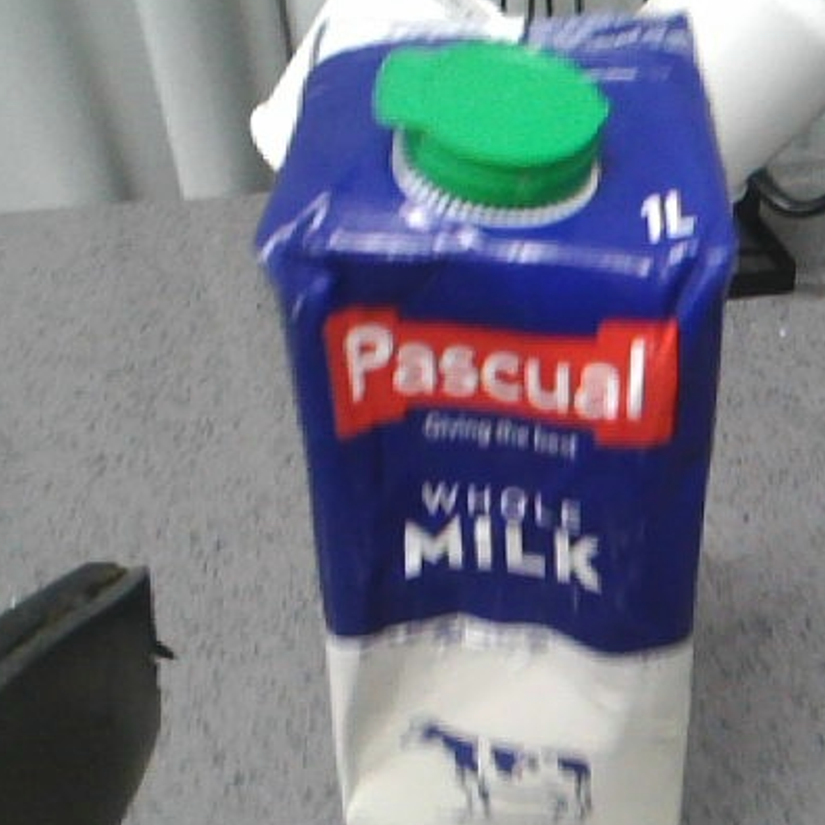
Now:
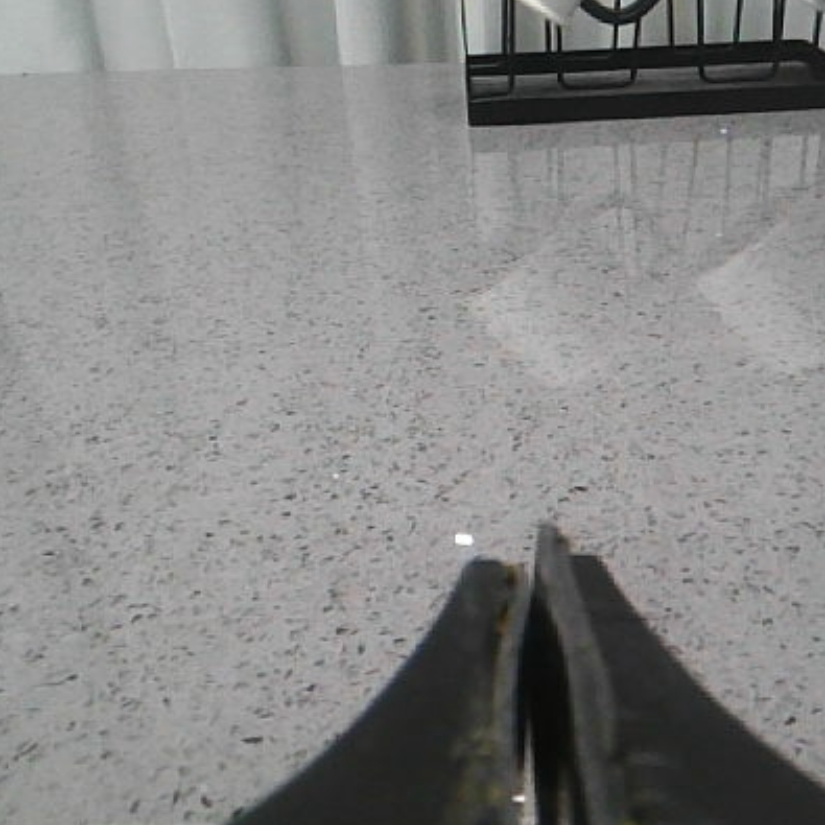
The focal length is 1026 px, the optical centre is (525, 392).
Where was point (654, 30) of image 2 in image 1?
hidden
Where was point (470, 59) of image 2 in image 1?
hidden
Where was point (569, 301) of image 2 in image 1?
hidden
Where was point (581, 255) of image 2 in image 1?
hidden
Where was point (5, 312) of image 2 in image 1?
out of view
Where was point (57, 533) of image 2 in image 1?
out of view
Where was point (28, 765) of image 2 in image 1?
out of view
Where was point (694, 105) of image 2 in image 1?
hidden
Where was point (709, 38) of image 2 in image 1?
hidden
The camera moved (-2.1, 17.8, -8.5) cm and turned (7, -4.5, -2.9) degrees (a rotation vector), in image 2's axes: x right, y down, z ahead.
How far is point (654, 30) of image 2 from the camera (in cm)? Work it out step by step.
In image 1: hidden, so can't triangulate
Estimated depth: about 68.5 cm
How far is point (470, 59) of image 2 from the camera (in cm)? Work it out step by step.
In image 1: hidden, so can't triangulate
Estimated depth: about 65.9 cm
